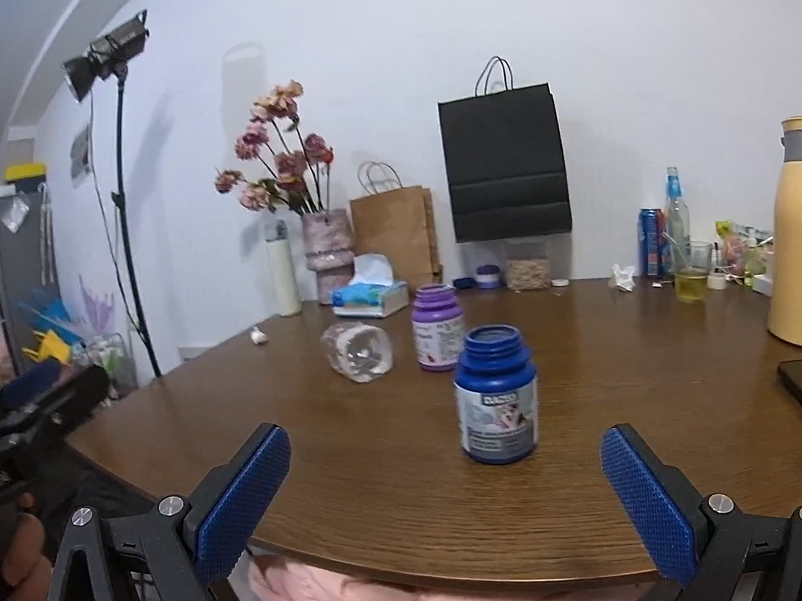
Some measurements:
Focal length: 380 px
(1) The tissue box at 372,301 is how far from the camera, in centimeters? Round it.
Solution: I'd estimate 73 cm.
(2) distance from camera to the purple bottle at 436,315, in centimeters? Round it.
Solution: 44 cm.
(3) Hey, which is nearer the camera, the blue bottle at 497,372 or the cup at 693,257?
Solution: That would be the blue bottle.
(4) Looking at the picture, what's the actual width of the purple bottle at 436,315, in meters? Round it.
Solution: 0.06 m wide.
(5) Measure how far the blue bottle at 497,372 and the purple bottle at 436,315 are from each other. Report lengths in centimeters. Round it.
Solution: They're about 19 cm apart.
